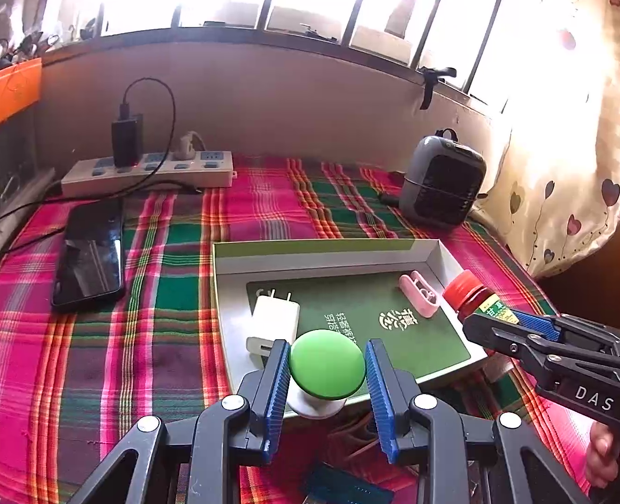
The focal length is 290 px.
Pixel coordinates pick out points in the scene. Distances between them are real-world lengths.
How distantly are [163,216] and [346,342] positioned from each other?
0.876ft

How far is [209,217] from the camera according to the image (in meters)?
0.313

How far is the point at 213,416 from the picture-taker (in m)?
0.067

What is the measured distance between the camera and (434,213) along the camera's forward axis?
391 millimetres

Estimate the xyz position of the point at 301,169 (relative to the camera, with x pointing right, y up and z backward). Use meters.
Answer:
(-0.016, 0.138, -0.467)

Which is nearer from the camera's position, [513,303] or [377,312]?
[377,312]

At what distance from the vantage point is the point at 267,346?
0.185m

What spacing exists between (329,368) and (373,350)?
2.0cm

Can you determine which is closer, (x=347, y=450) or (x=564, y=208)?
(x=347, y=450)

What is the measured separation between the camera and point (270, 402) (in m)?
0.077

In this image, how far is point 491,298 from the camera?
0.509 ft

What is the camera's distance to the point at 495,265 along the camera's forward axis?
380 millimetres

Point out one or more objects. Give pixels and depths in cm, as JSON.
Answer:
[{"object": "black phone", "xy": [89, 251], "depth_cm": 21.7}, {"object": "pink clip", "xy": [417, 293], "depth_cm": 25.7}, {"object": "white charger plug", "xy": [273, 325], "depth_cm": 19.0}, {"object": "grey heater", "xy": [443, 186], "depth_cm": 36.7}, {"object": "blue USB stick", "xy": [350, 498], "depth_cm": 11.6}, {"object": "green box tray", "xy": [326, 249], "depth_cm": 26.3}]

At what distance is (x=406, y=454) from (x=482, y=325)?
0.117 metres

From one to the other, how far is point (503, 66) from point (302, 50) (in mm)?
467

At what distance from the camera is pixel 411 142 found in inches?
20.50

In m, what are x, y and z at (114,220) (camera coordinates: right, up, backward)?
(-0.212, 0.038, -0.257)

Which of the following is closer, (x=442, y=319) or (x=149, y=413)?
(x=149, y=413)
